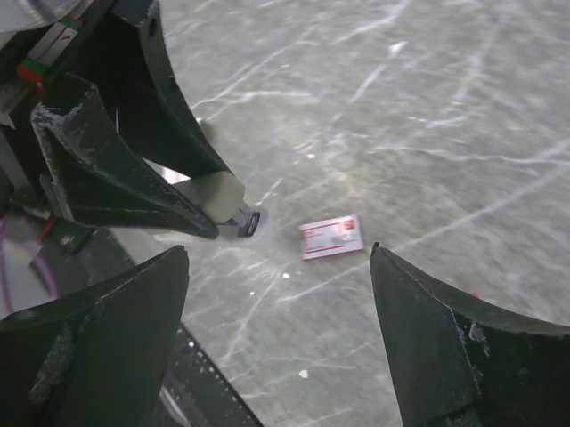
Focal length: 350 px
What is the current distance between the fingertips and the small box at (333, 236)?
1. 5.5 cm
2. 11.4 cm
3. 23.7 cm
3. 23.7 cm
